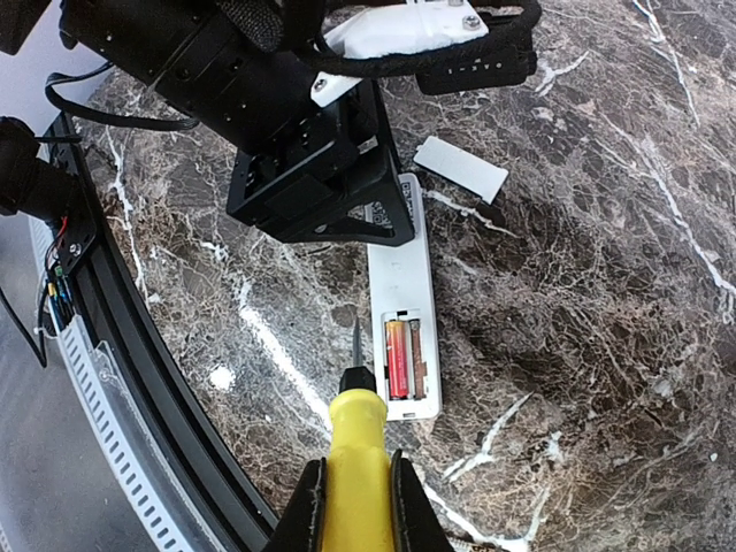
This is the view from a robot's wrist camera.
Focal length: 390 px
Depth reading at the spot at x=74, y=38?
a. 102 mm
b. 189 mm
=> a
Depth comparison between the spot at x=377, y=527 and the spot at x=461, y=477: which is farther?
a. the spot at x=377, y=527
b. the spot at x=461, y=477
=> b
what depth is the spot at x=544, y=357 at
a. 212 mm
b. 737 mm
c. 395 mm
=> a
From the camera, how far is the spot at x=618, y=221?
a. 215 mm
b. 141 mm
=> a
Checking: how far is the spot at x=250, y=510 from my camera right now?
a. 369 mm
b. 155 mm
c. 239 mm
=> c
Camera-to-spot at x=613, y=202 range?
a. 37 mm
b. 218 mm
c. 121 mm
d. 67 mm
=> b
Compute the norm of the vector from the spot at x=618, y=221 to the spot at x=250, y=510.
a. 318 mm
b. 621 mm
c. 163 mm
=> a
